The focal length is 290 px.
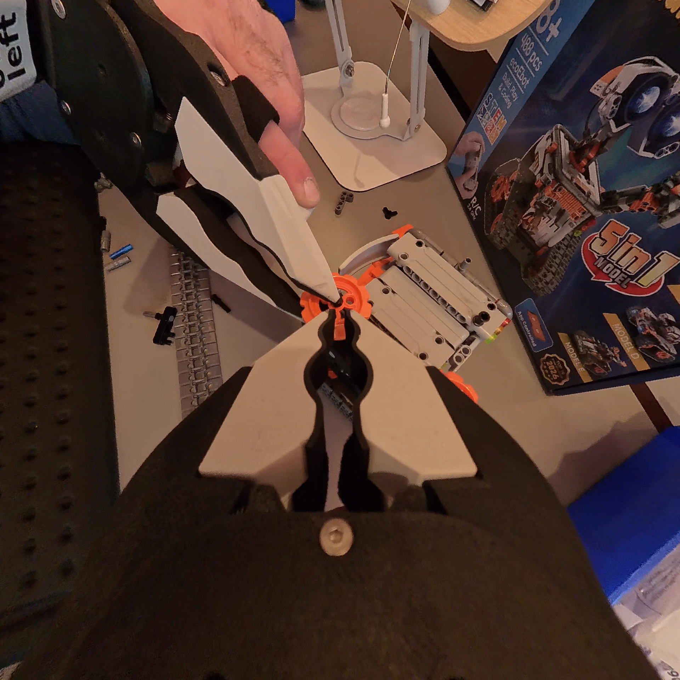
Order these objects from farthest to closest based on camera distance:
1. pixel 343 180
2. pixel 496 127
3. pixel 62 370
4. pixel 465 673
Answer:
pixel 343 180
pixel 496 127
pixel 62 370
pixel 465 673

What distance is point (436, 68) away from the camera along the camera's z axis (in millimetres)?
468

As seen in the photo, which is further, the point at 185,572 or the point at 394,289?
the point at 394,289

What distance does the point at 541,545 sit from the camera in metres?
0.052

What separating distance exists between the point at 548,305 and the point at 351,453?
0.763 ft

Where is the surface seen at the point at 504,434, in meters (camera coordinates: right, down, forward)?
(0.042, 0.024, 0.072)

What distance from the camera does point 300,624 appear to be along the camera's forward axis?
40mm

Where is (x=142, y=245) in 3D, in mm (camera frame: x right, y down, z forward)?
(-218, -104, 315)

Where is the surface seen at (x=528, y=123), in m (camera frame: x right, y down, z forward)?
(0.173, -0.199, 0.262)

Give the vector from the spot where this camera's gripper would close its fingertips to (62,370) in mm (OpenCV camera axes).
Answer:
(-242, 41, 95)

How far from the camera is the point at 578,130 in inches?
8.81

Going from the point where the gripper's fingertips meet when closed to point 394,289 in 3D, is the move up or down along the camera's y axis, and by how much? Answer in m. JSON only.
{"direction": "up", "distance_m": 0.019}

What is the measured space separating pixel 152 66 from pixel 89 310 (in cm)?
24.6

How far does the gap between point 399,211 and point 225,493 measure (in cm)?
36.8

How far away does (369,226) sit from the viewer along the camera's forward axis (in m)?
0.347

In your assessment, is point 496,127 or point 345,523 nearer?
point 345,523

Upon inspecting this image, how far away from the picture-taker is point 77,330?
261 mm

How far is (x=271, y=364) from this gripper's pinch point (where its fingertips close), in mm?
66

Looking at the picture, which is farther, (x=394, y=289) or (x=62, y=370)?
(x=62, y=370)

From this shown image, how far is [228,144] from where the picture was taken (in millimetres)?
115

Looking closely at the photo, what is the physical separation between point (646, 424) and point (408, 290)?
0.306 m

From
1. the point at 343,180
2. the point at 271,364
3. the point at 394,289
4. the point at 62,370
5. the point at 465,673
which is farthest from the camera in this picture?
the point at 343,180

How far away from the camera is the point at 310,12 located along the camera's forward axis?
47.9 centimetres

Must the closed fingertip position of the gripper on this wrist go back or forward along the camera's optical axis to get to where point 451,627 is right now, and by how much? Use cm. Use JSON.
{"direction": "back", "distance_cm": 11.2}

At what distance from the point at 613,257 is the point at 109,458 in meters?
0.430

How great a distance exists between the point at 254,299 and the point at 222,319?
0.039 meters

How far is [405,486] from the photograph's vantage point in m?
0.066
